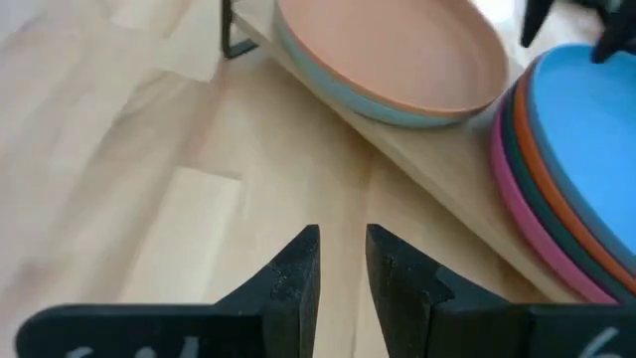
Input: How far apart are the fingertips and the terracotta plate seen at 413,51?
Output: About 20.8 centimeters.
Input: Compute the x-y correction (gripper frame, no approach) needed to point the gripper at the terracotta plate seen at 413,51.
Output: 6.8 centimeters right, then 6.3 centimeters up.
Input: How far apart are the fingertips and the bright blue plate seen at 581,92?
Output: About 24.0 centimeters.
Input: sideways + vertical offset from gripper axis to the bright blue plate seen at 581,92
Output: 18.5 centimeters right, then 3.4 centimeters up.
